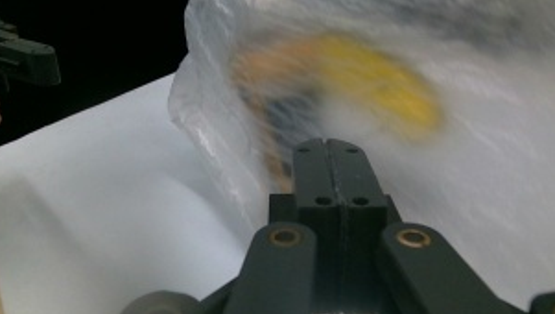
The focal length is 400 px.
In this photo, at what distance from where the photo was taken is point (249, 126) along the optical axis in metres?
0.265

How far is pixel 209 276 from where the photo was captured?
0.284 meters

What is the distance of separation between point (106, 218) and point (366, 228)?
32.8cm

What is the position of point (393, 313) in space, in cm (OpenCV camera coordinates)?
(2.0, 2.6, 6.7)

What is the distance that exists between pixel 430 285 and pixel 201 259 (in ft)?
0.851

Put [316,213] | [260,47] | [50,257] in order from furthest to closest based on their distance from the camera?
[50,257] → [260,47] → [316,213]

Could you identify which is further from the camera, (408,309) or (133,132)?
(133,132)

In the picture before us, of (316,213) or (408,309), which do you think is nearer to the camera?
(408,309)

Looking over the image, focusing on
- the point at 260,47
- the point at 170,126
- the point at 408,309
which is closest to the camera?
the point at 408,309

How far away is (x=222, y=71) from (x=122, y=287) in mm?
168

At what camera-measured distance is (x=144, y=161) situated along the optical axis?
1.390 feet

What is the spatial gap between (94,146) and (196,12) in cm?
25.9

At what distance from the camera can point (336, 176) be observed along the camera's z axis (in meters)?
0.092

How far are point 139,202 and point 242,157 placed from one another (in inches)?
5.17

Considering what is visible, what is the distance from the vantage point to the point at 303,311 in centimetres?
5.4

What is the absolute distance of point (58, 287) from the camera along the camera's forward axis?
303mm

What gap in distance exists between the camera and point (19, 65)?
278 mm

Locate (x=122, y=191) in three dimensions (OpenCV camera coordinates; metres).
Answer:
(-0.148, 0.032, 0.388)

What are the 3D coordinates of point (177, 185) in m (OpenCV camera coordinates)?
(-0.092, 0.026, 0.378)

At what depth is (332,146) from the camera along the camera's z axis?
11.4 cm

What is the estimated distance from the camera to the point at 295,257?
0.065 m

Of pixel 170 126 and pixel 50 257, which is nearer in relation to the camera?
pixel 50 257
